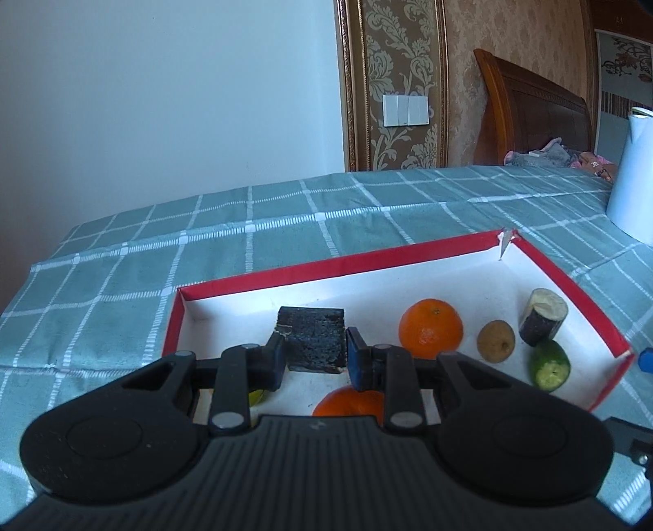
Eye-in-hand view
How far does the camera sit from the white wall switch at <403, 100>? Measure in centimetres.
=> 74
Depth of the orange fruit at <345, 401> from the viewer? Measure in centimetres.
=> 14
